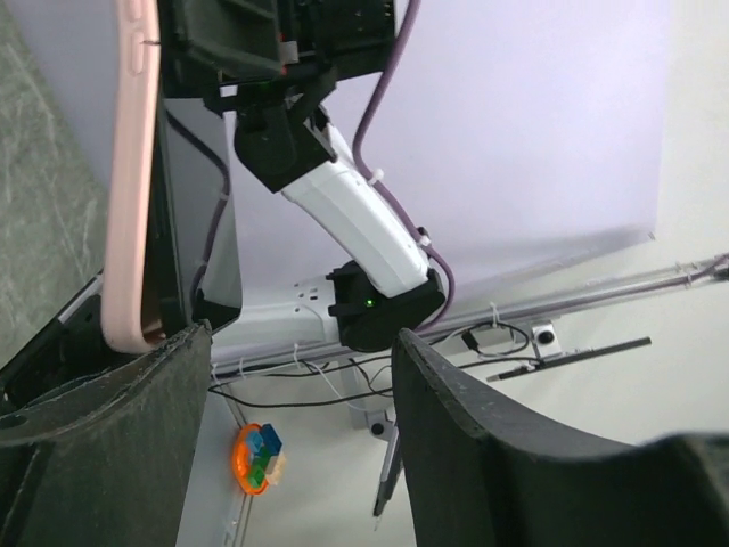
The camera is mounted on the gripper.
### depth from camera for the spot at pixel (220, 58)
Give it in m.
Approx. 0.175 meters

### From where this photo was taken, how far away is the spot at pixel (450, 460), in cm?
Approx. 8.4 centimeters

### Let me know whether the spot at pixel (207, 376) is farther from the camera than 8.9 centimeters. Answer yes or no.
Yes

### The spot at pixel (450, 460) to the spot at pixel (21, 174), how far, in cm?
Approx. 66.5 centimeters

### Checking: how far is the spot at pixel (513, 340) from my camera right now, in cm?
Approx. 85.4 centimeters

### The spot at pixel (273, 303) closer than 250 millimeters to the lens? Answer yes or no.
No

